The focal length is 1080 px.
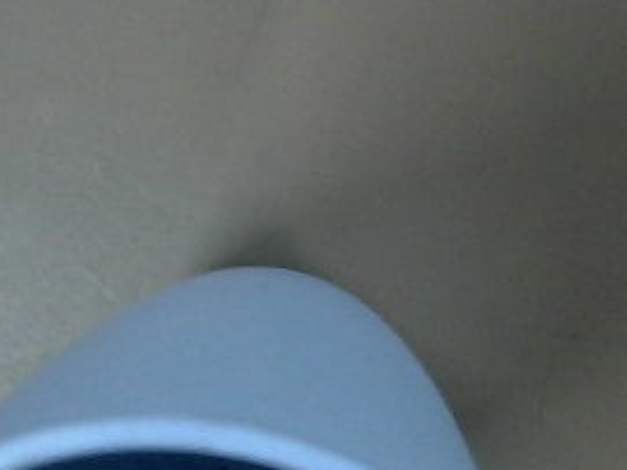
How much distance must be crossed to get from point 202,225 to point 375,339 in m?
0.05

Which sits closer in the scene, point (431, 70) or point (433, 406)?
point (433, 406)

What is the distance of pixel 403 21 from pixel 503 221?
1.58 inches

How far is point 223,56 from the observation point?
0.20m

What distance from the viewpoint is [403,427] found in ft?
0.42

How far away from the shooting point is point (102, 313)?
0.681 feet

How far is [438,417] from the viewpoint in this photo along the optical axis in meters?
0.15

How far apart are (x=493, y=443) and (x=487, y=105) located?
6.5 cm

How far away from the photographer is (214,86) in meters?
0.20

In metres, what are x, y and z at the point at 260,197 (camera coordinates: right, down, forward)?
(-0.010, -0.007, 0.201)

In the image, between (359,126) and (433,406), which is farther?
(359,126)

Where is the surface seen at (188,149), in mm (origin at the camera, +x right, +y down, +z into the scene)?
(-23, -15, 200)

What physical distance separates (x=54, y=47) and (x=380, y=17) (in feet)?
0.19

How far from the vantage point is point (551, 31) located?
190 millimetres

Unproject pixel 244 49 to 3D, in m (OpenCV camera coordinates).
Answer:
(-0.012, -0.033, 0.196)

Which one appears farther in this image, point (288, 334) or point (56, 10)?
point (56, 10)

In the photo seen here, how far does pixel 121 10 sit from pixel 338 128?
4.4 centimetres

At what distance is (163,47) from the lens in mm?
198

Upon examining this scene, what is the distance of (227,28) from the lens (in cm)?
19.6

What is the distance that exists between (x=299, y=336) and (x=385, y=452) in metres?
0.04

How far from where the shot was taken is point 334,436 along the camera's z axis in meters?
0.12
